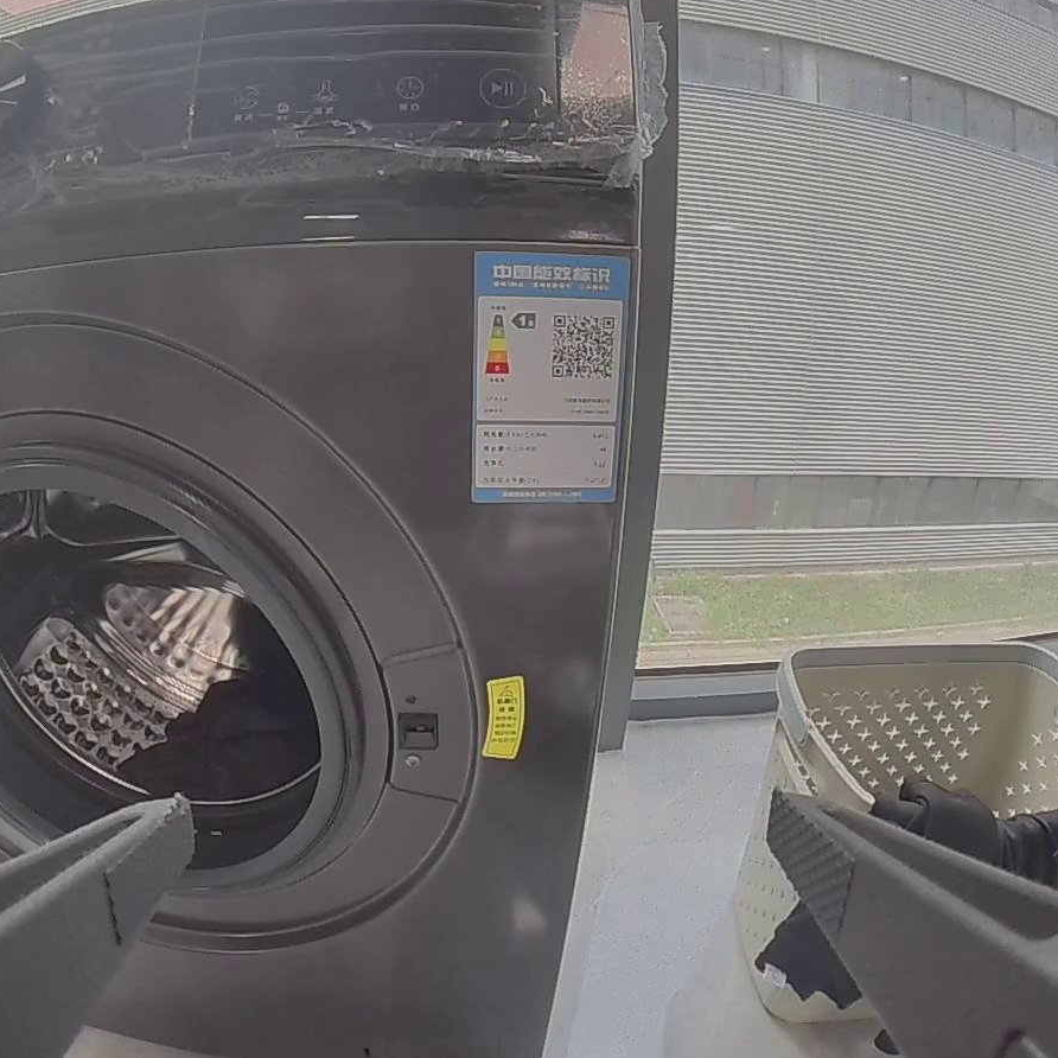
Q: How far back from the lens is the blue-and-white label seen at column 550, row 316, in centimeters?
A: 25.6
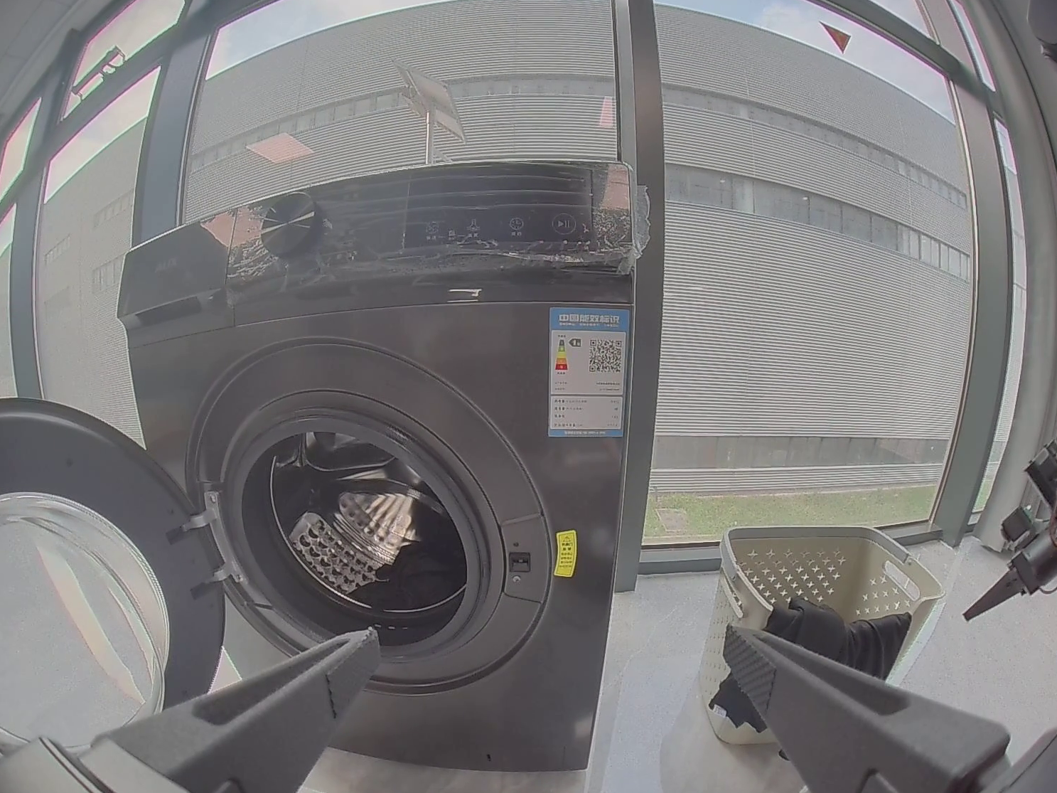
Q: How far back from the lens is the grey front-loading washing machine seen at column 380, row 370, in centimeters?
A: 31.0
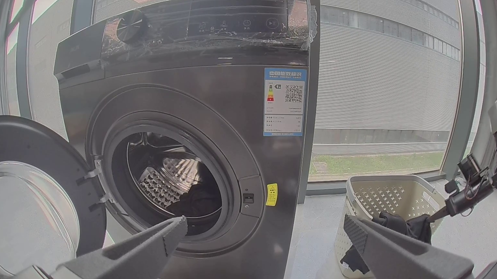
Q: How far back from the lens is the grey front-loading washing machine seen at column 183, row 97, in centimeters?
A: 26.3
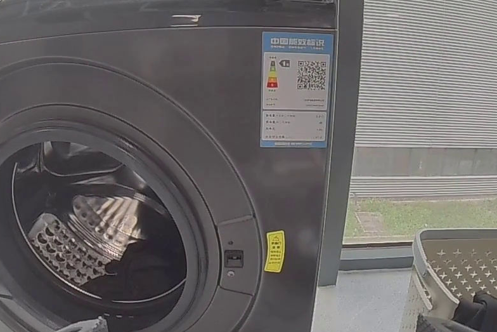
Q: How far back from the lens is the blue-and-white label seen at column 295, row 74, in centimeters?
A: 30.4
